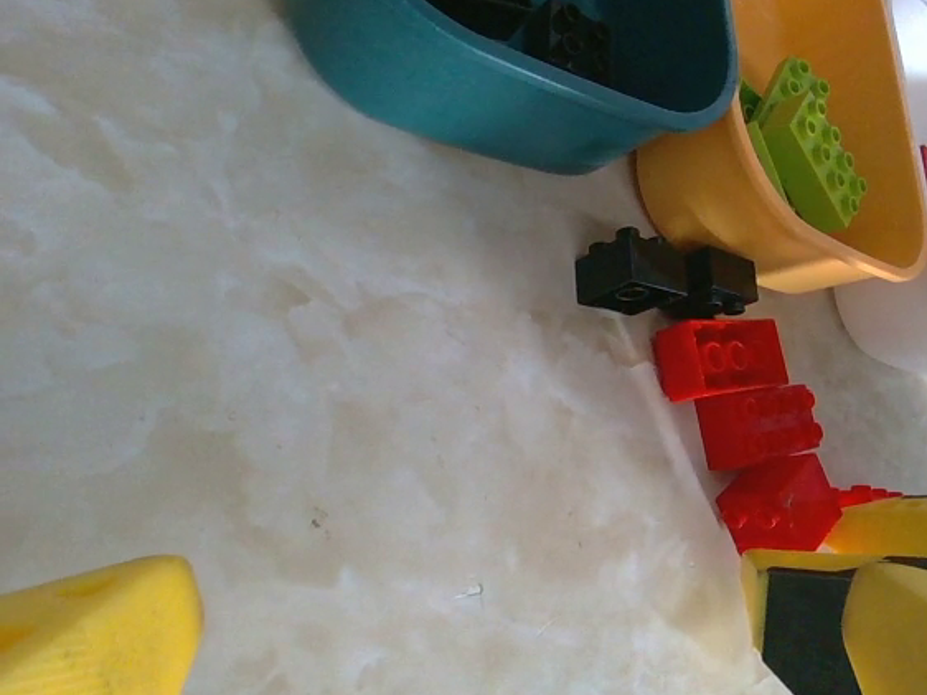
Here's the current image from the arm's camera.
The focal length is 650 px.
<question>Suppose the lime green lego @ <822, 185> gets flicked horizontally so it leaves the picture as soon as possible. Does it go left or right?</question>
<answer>right</answer>
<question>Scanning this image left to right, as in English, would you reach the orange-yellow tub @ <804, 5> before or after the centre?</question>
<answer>after</answer>
